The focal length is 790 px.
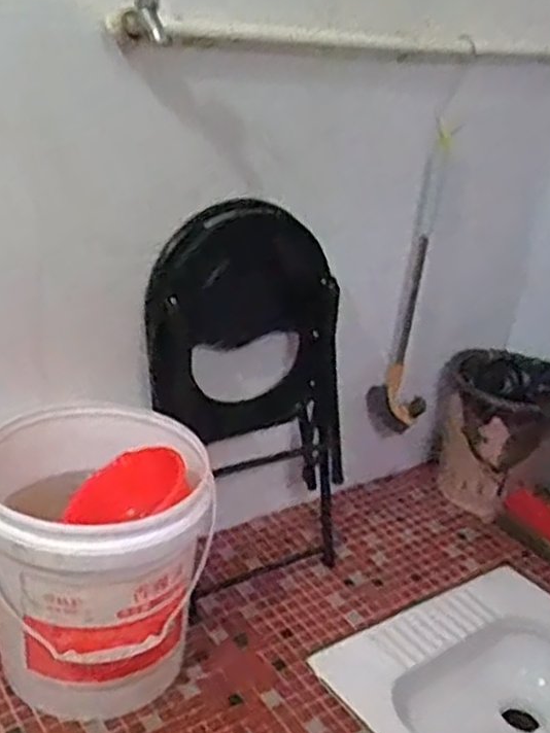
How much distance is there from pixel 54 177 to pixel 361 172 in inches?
20.48

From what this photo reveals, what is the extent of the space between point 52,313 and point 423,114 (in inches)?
25.36

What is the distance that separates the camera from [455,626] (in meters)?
1.356

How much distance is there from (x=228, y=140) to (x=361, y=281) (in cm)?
39.8

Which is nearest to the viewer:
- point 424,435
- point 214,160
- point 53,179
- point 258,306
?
point 53,179

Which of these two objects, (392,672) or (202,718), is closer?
(202,718)

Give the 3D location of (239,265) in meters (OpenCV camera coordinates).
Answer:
(-0.056, -0.158, 1.262)

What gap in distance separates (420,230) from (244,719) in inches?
33.39

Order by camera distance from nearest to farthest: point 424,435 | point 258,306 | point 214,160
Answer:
point 214,160, point 258,306, point 424,435

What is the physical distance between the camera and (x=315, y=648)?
4.079 ft

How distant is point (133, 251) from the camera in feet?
3.731

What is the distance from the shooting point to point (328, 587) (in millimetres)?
1381

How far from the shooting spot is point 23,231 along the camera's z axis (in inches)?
42.27

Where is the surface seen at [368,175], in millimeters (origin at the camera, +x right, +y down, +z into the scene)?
(154, -315, 1349)

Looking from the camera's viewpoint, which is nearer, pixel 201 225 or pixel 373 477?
pixel 201 225

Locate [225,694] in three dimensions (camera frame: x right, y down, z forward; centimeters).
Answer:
(-7.4, 48.7, 114.1)

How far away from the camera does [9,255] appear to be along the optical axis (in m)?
1.080

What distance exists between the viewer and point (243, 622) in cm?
127.3

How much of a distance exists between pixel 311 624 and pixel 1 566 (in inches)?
21.14

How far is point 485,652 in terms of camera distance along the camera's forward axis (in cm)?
137.7

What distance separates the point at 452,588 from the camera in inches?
54.77

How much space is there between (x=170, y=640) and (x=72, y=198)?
24.34 inches

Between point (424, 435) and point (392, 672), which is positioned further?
point (424, 435)
